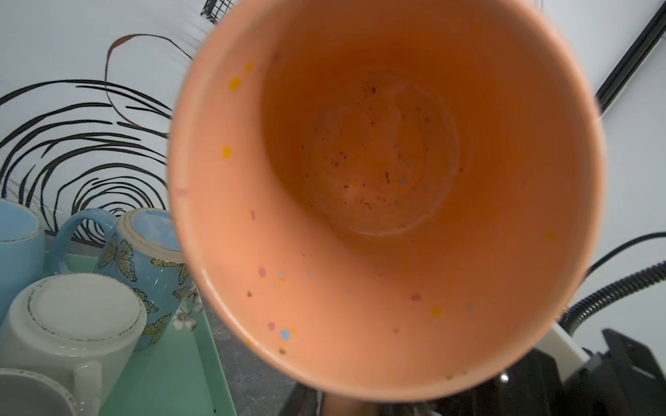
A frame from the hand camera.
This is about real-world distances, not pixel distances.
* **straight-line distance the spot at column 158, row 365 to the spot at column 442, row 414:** 311mm
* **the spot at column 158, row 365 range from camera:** 335mm
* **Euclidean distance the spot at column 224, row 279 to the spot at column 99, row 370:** 240mm
